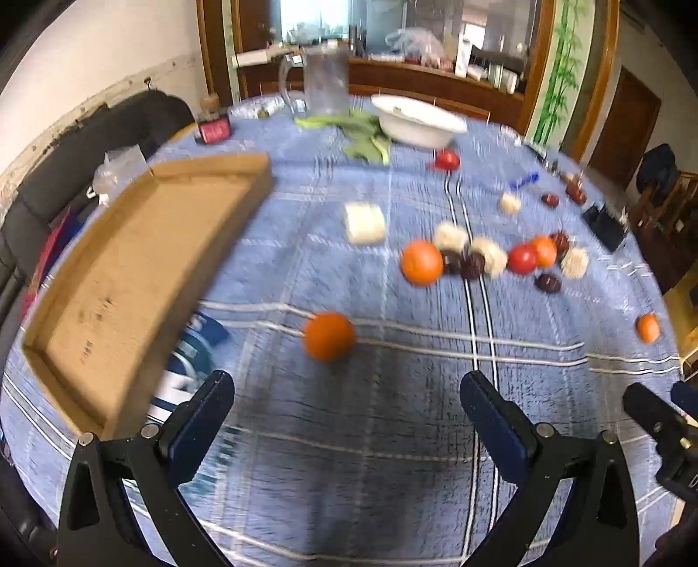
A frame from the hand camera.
**Checking: how far is the blue checked tablecloth at pixel (371,458) from my camera right now?
A: 130 millimeters
B: 46 millimeters
C: 77 millimeters**
A: 130 millimeters

**Estimate the camera's range to the tomato at pixel (522,258).
A: 200 millimeters
B: 558 millimeters
C: 334 millimeters
D: 932 millimeters**
A: 200 millimeters

**how far is it the shallow cardboard tray at pixel (131,284) to the tomato at pixel (522,258)
A: 206 millimeters
B: 118 millimeters
C: 359 millimeters**
C: 359 millimeters

**Estimate the camera's range to the point at (381,256).
A: 219 millimeters
B: 101 millimeters
C: 22 millimeters
D: 47 millimeters**
A: 219 millimeters

**The shallow cardboard tray at pixel (131,284) is how far from the camera?
A: 192 millimeters
B: 382 millimeters
C: 97 millimeters
D: 49 millimeters**
A: 192 millimeters

**How far away does the point at (224,297) sit from the point where this was shot?
A: 421 millimeters
B: 192 millimeters**
B: 192 millimeters

